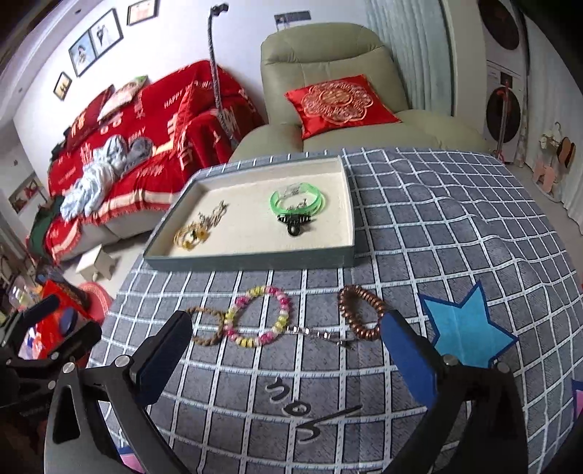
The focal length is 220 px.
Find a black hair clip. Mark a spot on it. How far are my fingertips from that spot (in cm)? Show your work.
Where the fingertips would meet: at (287, 311), depth ≈ 12.9 cm
Black hair clip: at (294, 221), depth ≈ 28.6 cm
Ahead = object depth − fingertip depth = 28.6 − 12.9 = 15.7 cm
Right of the fingertips ≈ 1.0 cm
Down from the fingertips ≈ -7.2 cm
Distance = √(ahead² + right² + down²) = √(15.7² + 1.0² + (-7.2)²) = 17.3 cm
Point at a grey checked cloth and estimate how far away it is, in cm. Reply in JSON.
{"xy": [442, 221], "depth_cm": 24.9}
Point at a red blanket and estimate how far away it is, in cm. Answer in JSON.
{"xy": [177, 167], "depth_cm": 91.1}
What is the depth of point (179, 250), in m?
0.324
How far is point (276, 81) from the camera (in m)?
0.952
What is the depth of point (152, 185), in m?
0.950
